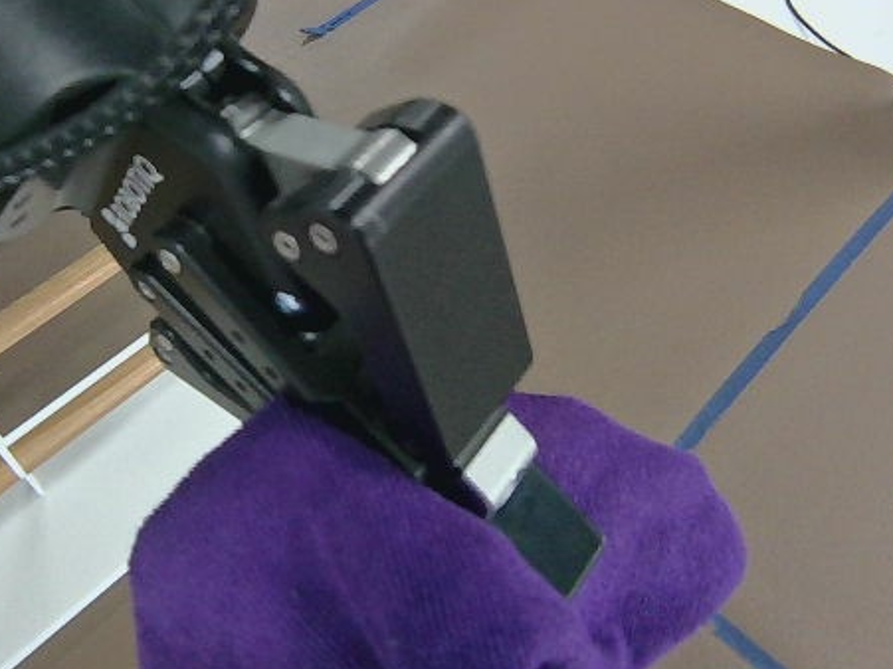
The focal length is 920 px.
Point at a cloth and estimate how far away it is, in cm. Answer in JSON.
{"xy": [371, 626], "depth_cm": 14.2}
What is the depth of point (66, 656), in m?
0.44
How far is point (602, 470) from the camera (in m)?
0.17
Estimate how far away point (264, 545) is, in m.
0.15
